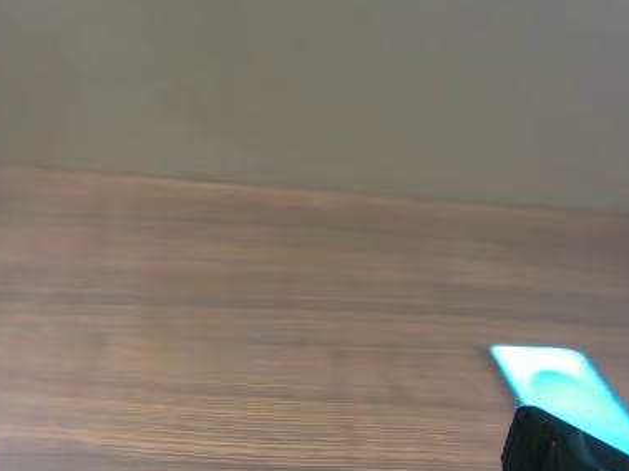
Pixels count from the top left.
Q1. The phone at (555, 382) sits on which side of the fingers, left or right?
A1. right

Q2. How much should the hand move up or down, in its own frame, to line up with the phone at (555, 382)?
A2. down: 17.5 cm

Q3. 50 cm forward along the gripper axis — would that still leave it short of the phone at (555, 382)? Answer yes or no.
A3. no

